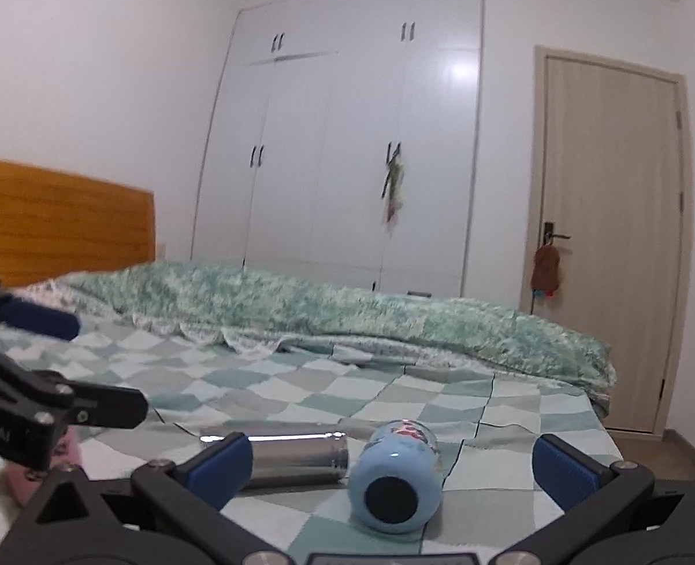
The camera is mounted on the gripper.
* **the rumpled green quilt near column 335, row 311 vs point column 468, row 205 closest:** The rumpled green quilt near column 335, row 311.
* **measured depth of the wooden headboard:** 1.54 m.
* **point column 292, row 215 z-depth:** 2.49 m.
* **3D distance between point column 53, row 273 and the floor near column 661, row 460:** 2.97 m.
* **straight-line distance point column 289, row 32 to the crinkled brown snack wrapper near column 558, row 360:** Not found.
* **camera-to-door near column 607, row 242 distance:** 1.91 m.
